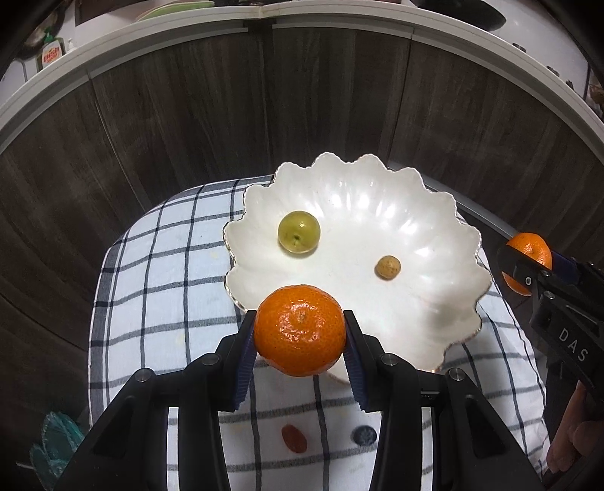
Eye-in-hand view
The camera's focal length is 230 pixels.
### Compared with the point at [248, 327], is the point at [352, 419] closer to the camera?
no

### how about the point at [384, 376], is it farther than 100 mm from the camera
no

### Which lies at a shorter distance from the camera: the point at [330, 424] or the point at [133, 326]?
the point at [330, 424]

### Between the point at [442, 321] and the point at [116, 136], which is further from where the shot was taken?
the point at [116, 136]

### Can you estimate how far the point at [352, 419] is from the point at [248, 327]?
approximately 160 mm

